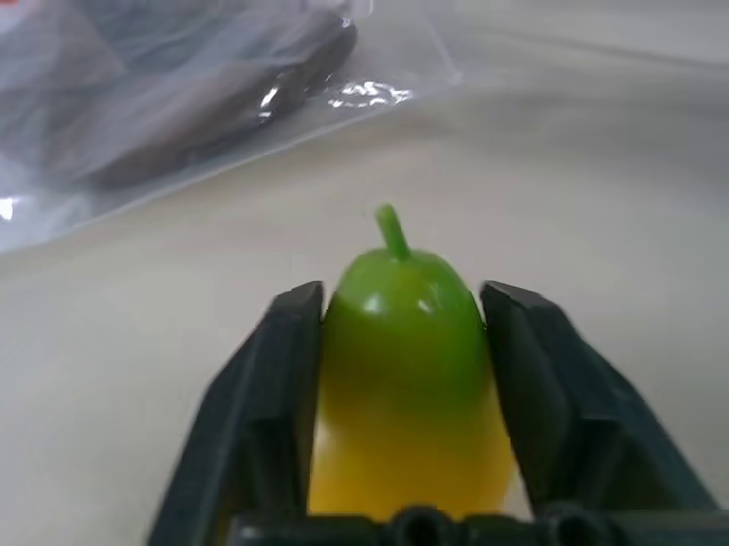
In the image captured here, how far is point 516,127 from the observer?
219 mm

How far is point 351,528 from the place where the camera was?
50mm

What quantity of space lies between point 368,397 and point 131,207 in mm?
162

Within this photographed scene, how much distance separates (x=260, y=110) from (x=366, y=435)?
7.13 inches

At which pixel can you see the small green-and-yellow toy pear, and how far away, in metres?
[409,377], 0.083 metres

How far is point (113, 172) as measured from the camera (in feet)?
0.66

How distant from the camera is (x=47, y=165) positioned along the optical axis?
20.5 centimetres

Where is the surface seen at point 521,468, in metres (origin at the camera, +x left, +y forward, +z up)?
(-0.026, 0.075, -0.032)

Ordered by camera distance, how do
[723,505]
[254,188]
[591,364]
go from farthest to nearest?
[254,188] → [723,505] → [591,364]

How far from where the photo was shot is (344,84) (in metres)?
0.25

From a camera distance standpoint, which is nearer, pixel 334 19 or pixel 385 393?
pixel 385 393

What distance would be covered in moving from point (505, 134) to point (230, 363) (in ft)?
0.62

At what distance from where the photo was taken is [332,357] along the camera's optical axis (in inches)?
3.53

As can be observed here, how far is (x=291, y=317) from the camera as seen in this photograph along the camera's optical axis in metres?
0.08

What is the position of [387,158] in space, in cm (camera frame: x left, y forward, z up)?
(-1.2, 21.0, 5.5)

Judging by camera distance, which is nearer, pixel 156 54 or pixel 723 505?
pixel 723 505

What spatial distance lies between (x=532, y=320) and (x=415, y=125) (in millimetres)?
170

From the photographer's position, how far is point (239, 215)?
0.19 meters
